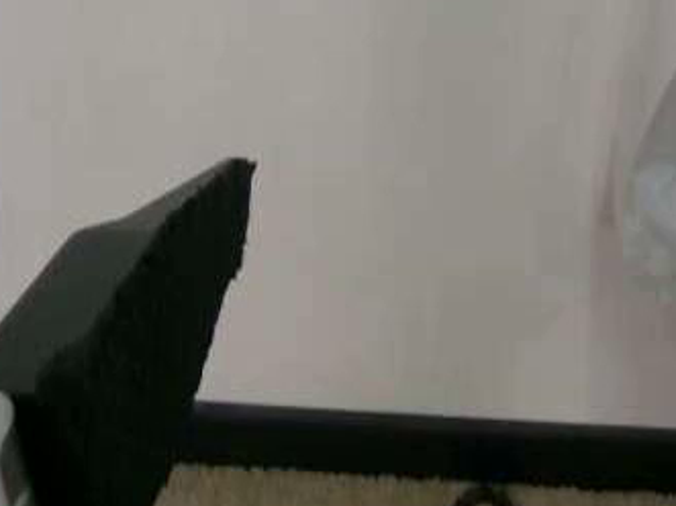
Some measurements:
the point at 284,362 depth from viewpoint (meters): 0.571
farthest of the point at 513,449 and the point at 72,425: point at 513,449
depth excess of the point at 462,86 over the point at 623,219 (meters): 0.063
sensor-to-point at 429,7 distance (meters): 0.432
depth reading for the point at 427,480 (meters): 0.583
spatial distance the point at 623,219 to the point at 72,425 (meters): 0.368
